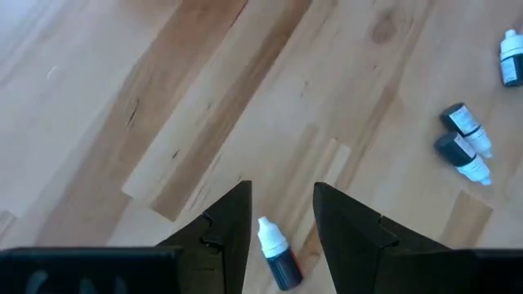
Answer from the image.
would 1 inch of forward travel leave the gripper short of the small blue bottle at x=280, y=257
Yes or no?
yes
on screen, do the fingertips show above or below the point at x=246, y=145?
below
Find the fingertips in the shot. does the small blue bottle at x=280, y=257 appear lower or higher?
lower
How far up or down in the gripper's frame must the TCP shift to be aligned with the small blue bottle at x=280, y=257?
down: 2.8 inches
